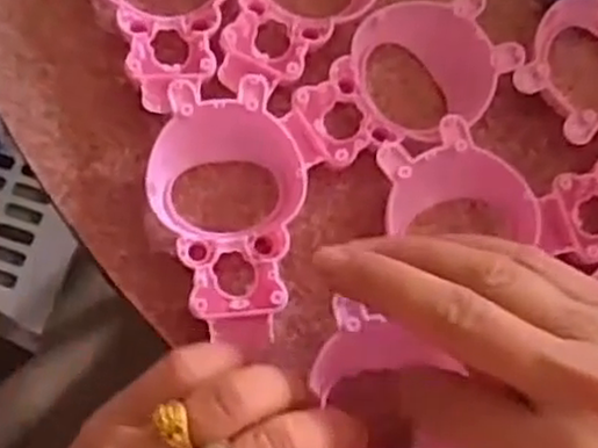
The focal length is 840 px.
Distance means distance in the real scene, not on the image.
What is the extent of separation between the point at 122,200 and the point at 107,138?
0.028 meters

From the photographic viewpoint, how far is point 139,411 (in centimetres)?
26.4

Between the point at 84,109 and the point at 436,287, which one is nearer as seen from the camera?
the point at 436,287

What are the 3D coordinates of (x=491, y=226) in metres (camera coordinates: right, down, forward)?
(0.081, 0.001, 0.360)

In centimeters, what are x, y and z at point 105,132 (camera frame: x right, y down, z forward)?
(-8.2, -3.8, 34.8)

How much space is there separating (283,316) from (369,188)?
6.6 centimetres

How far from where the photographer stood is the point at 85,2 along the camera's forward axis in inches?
14.22

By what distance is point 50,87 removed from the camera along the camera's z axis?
0.349m

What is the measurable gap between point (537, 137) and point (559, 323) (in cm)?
14.0

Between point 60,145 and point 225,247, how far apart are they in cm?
8.3

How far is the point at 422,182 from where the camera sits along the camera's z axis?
340 millimetres

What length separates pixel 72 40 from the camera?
0.356m

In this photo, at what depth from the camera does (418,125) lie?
364 millimetres

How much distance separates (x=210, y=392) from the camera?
25.3 cm

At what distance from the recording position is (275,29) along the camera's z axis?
0.370 metres

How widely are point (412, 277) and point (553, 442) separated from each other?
0.196ft

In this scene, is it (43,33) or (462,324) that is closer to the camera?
(462,324)

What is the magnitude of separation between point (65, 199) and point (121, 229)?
26mm

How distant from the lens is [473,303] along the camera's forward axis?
0.827ft

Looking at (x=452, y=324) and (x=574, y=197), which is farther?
(x=574, y=197)

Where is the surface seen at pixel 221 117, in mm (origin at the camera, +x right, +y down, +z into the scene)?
(-31, -43, 332)
